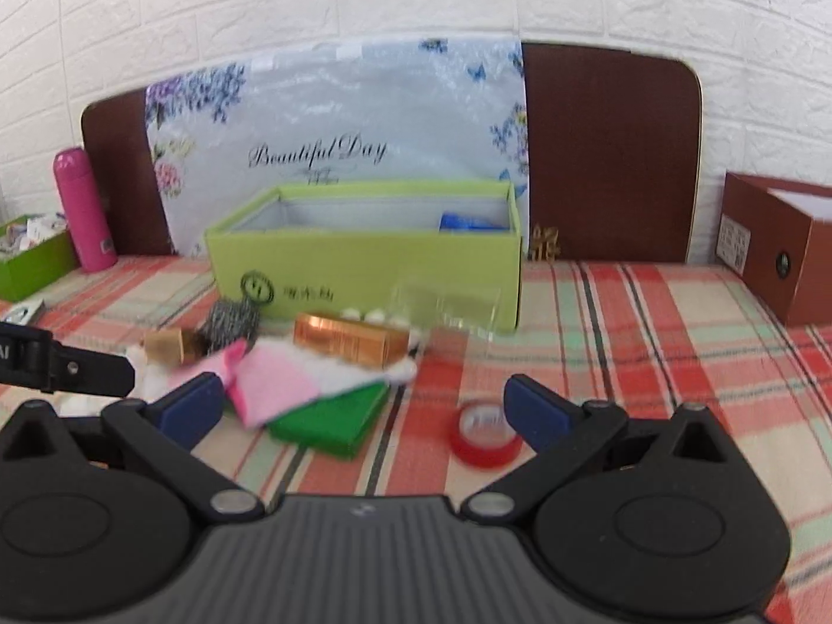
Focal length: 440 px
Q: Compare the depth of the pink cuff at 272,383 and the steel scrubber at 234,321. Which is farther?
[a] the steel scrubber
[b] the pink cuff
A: [a]
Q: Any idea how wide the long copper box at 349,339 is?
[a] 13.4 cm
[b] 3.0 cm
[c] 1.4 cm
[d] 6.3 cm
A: [b]
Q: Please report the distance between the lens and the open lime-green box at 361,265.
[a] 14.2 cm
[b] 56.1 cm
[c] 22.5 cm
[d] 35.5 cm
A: [d]
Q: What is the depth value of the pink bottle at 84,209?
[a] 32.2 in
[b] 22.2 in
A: [b]
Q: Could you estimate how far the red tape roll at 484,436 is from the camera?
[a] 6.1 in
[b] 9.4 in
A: [b]
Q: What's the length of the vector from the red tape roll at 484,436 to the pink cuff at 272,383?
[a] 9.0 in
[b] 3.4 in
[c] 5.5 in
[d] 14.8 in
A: [c]
